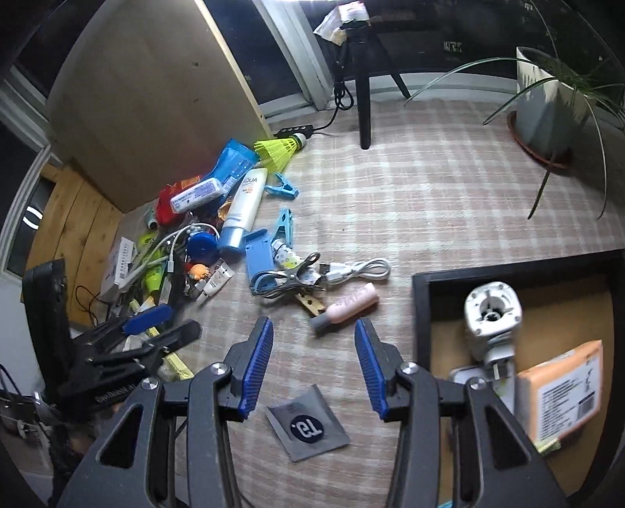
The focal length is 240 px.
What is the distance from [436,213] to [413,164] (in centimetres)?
7.9

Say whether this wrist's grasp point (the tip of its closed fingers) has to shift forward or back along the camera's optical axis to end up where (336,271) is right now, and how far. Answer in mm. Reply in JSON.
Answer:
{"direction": "forward", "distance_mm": 124}

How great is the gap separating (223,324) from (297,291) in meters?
0.117

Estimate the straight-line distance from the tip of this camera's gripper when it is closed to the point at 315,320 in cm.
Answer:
11.3

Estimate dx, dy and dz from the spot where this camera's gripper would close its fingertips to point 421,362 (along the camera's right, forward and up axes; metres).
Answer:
(0.086, 0.035, -0.046)

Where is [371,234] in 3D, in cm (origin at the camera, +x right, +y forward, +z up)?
(6.9, 26.9, 2.8)

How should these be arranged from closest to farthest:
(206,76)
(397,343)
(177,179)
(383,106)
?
(397,343)
(206,76)
(383,106)
(177,179)

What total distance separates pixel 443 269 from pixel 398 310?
65mm

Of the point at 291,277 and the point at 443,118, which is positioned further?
the point at 443,118

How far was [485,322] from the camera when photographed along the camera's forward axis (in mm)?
151

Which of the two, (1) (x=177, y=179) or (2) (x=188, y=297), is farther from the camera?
(1) (x=177, y=179)

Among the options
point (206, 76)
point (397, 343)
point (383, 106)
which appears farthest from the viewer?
point (383, 106)

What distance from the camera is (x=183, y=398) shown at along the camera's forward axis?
0.066 metres

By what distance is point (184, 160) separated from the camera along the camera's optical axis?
393 mm

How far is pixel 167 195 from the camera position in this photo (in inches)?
14.56

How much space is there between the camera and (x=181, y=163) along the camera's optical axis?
15.71 inches

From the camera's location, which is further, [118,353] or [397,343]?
[397,343]

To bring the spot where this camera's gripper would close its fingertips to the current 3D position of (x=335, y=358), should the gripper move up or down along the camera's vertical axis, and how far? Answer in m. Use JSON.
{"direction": "down", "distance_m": 0.067}

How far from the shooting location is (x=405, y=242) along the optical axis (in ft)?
0.822

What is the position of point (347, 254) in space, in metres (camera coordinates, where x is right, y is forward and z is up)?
(0.041, 0.270, 0.005)

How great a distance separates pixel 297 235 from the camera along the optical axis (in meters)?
0.304

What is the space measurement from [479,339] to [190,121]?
480mm

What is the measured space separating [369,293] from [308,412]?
0.139 meters

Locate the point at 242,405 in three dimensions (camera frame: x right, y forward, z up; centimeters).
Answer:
(-2.3, 6.7, -4.8)

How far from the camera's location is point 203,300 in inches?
12.42

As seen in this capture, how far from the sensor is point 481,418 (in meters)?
0.048

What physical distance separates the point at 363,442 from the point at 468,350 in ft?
0.460
